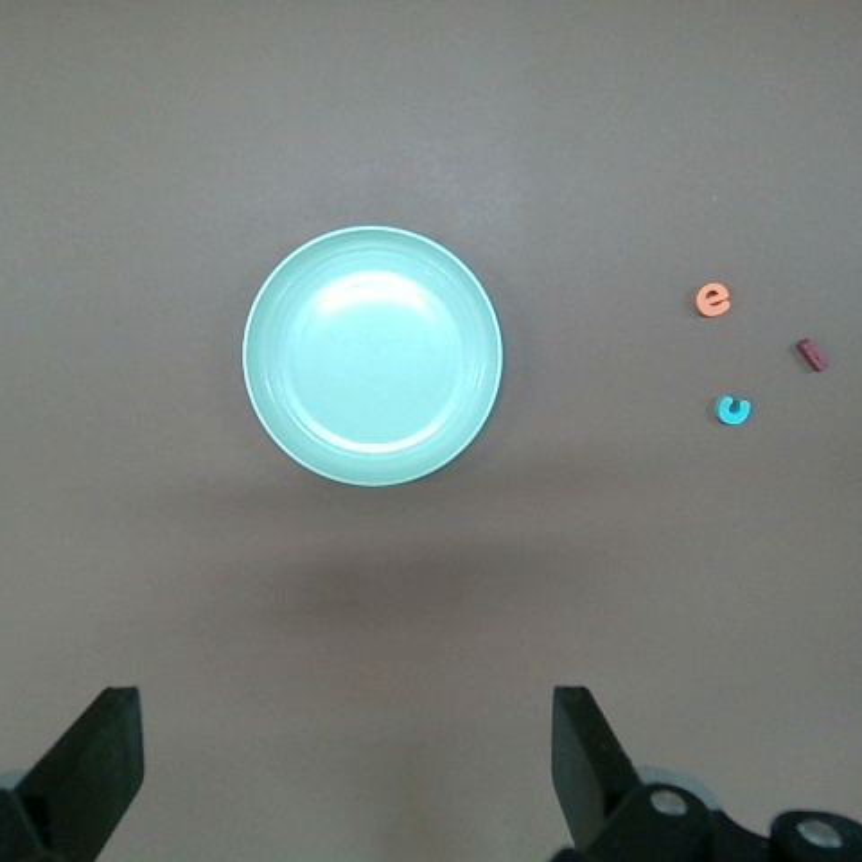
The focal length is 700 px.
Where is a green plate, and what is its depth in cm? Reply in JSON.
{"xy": [370, 356], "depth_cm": 54.8}
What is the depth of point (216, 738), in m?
0.608
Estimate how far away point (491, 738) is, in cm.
60.4
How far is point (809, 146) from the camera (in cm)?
52.6
